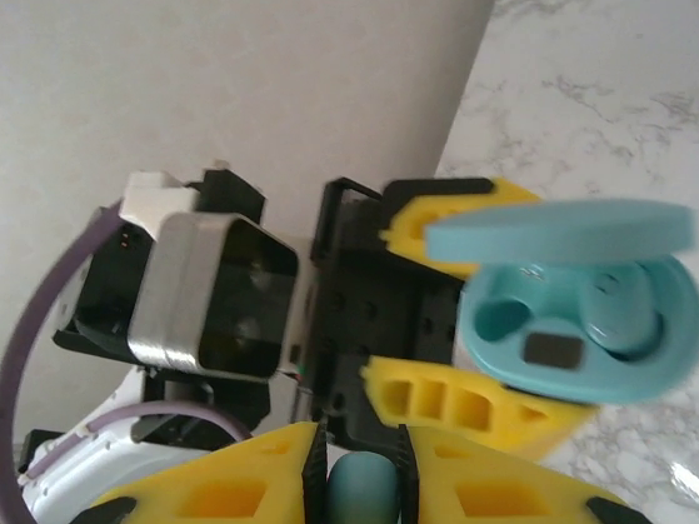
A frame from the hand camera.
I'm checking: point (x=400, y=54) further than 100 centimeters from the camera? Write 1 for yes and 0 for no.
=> 0
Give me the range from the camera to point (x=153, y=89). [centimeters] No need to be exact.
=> 57
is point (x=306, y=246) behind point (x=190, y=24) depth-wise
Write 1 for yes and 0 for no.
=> 0
